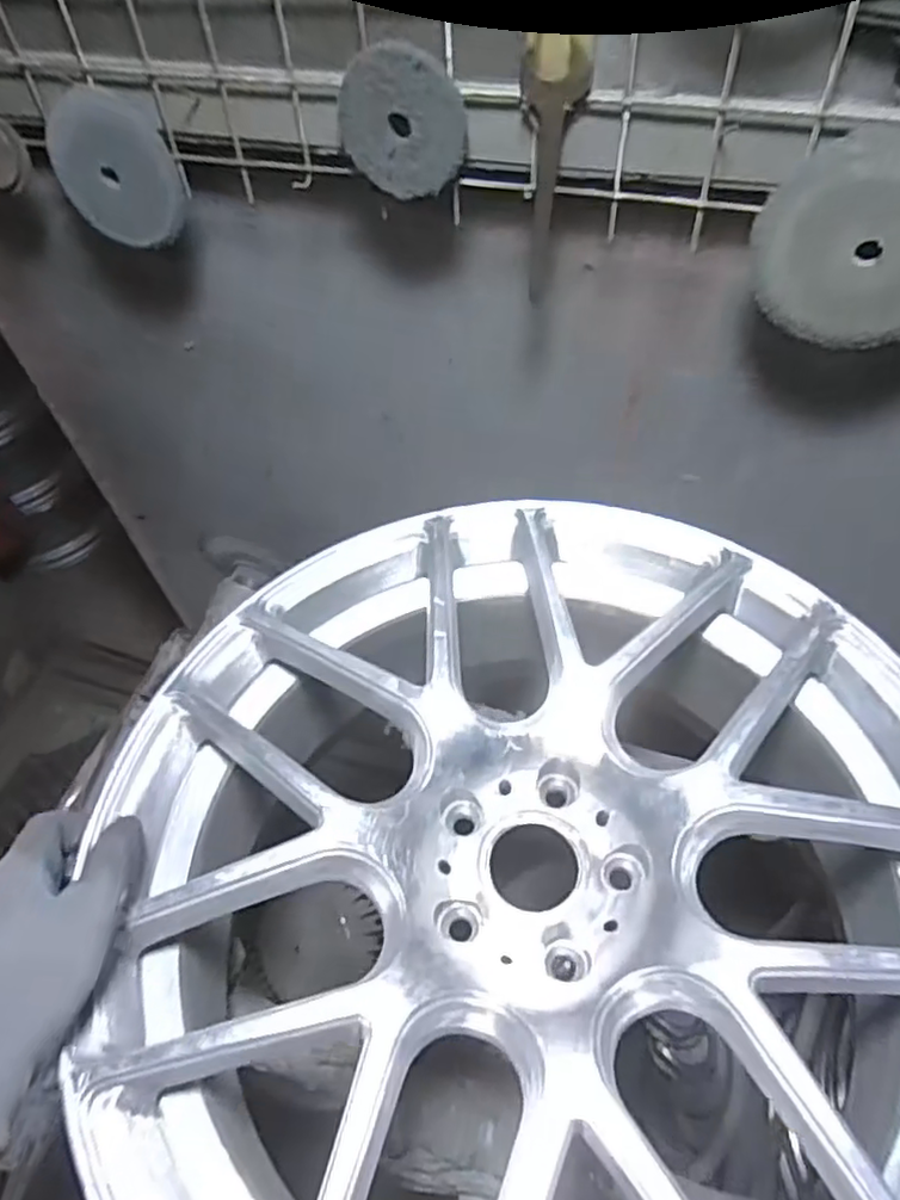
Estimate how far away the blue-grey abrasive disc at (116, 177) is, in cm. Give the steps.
Edges: (74, 86), (155, 248)
Actual span ≈ 13.8 cm
Apparent span = √((155 - 74)² + (248 - 86)²) = 181 px
Focal length ≈ 750 px
Depth = focal length × actual span / apparent span = 750 × 13.8 / 181 = 57.2 cm
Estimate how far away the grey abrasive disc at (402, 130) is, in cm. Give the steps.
Edges: (402, 40), (402, 201)
Actual span ≈ 10.2 cm
Apparent span = 201 - 40 = 161 px
Depth = focal length × actual span / apparent span = 750 × 10.2 / 161 = 47.5 cm
